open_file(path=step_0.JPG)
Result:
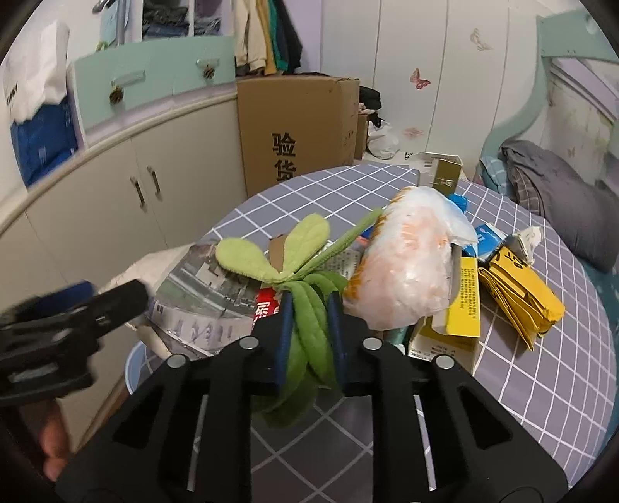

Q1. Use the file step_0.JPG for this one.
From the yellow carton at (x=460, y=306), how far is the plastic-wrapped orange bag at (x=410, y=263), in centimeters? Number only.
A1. 5.5

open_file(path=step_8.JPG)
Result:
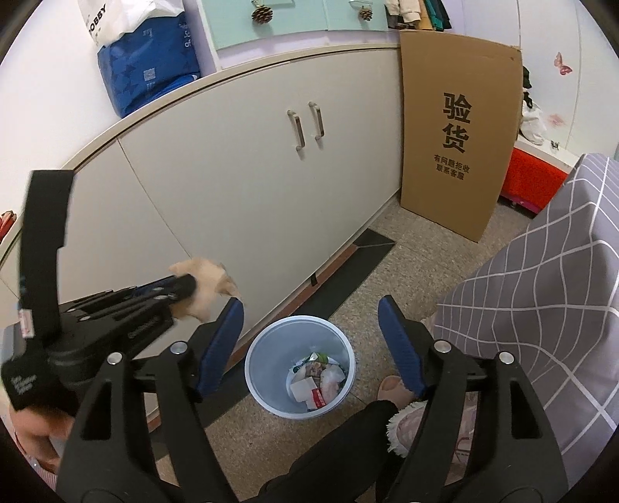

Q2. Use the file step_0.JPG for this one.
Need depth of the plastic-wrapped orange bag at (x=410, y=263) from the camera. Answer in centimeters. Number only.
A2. 10.3

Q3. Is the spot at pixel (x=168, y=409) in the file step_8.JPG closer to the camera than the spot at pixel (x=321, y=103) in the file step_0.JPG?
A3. Yes

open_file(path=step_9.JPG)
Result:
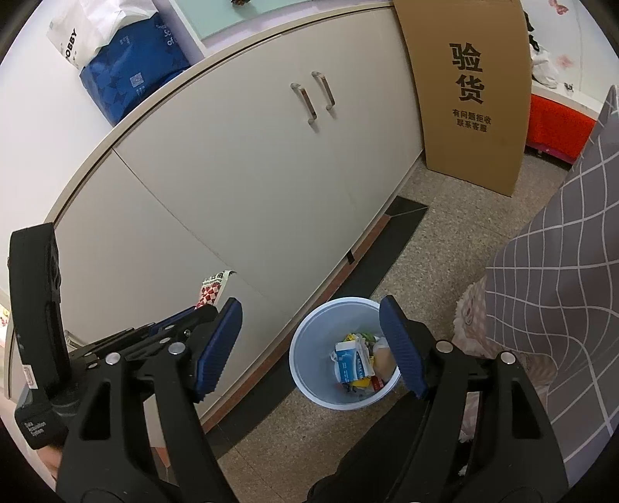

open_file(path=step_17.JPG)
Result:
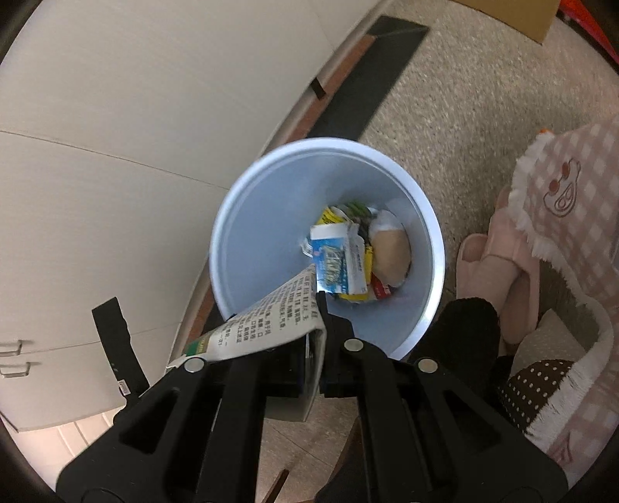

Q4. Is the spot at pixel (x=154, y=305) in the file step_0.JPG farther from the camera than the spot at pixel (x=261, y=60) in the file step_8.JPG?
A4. No

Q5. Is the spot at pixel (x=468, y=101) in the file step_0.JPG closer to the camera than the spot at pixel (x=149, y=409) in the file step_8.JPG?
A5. No

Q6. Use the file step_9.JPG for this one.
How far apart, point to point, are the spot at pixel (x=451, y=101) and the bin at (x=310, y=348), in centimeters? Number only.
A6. 92.9

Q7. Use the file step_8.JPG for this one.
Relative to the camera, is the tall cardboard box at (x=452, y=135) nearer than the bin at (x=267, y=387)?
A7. No

